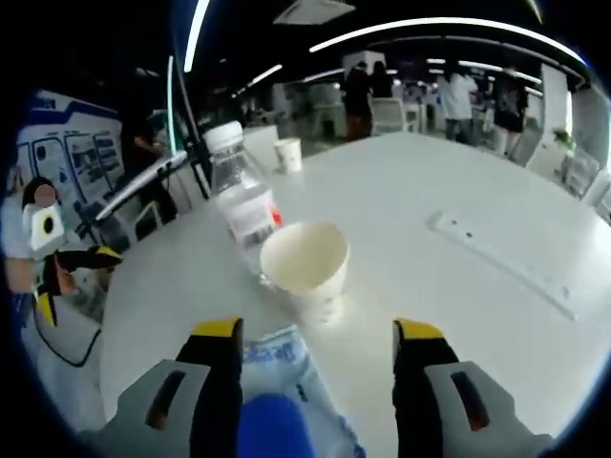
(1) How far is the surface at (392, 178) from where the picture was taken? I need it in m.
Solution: about 0.399 metres
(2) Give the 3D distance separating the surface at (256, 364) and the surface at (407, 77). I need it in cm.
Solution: about 355.0 centimetres
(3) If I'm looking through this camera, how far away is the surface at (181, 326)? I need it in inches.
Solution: about 7.4 inches
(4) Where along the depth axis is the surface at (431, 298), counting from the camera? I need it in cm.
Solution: about 17.5 centimetres
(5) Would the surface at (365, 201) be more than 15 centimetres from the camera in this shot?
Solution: yes
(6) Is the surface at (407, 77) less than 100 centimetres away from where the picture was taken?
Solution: no
